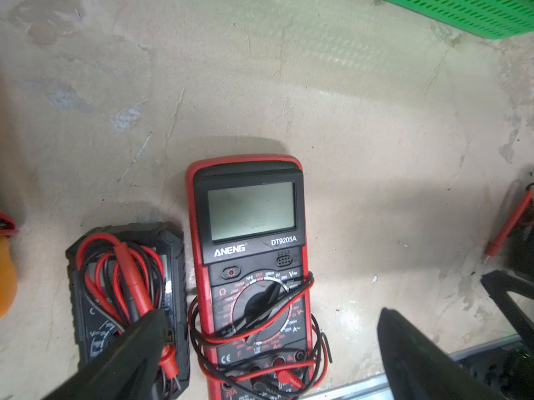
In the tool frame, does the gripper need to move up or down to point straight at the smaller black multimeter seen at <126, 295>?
down
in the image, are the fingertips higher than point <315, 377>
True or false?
true
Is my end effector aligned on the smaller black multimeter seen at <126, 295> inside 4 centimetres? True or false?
false
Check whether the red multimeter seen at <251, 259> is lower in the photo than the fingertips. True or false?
false
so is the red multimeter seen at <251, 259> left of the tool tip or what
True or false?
true
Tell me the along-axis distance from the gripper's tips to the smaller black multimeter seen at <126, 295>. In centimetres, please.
3.0 centimetres
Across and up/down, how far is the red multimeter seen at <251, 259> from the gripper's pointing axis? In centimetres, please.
left by 1.6 centimetres, down by 2.3 centimetres
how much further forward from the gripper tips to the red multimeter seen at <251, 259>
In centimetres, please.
6.0 centimetres
